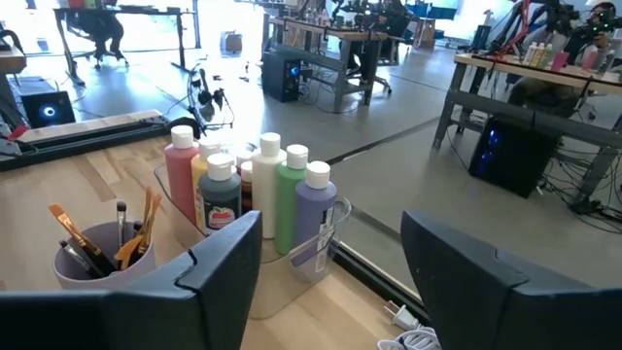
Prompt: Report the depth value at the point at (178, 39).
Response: Approximately 443.4 cm.

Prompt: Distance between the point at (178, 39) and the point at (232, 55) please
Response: Somewhere around 89.4 cm.

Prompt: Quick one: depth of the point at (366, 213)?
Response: Depth: 200.0 cm.

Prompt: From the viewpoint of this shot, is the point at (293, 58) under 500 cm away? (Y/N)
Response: Y

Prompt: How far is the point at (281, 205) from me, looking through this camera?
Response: Estimated at 42.8 cm.

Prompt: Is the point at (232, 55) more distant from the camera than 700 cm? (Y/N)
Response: N

